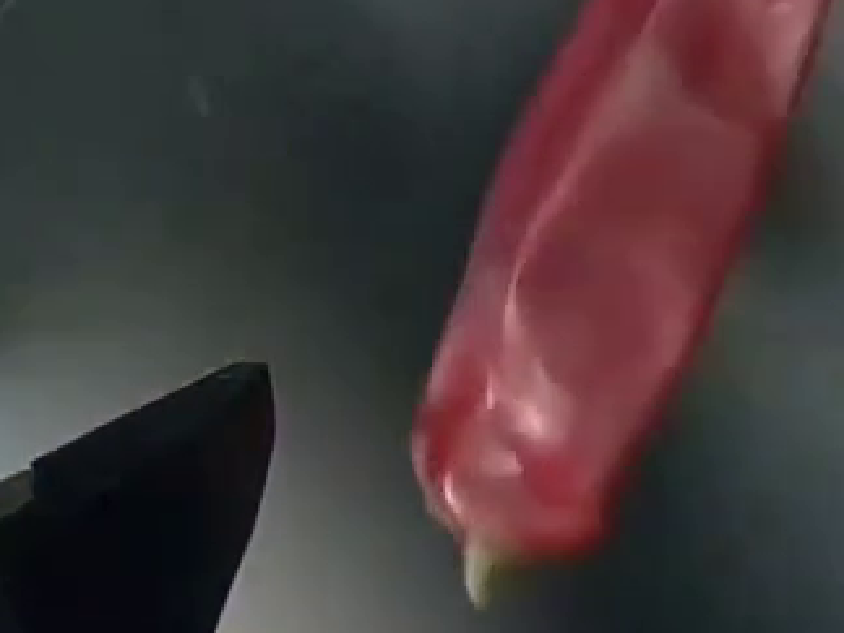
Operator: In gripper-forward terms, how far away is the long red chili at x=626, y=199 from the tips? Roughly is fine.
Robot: The long red chili at x=626, y=199 is 0.02 meters ahead.
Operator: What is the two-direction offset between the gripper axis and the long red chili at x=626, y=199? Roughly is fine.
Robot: It's 0.01 meters to the right and 0.02 meters up.
